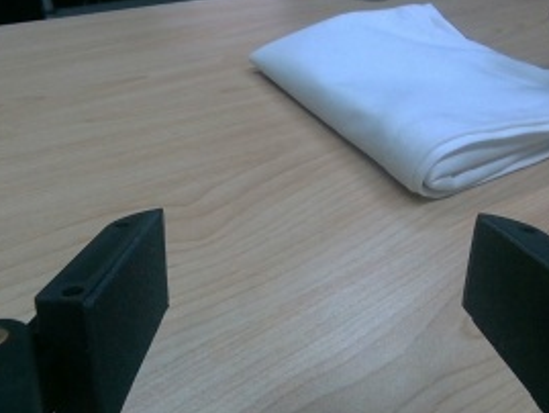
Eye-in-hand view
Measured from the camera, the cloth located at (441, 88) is 25 cm away.
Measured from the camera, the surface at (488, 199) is 21 cm away.
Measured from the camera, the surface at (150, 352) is 15 cm away.
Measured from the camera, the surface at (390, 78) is 26 cm away.
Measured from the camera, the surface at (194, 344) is 15 cm away.
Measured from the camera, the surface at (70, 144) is 25 cm away.
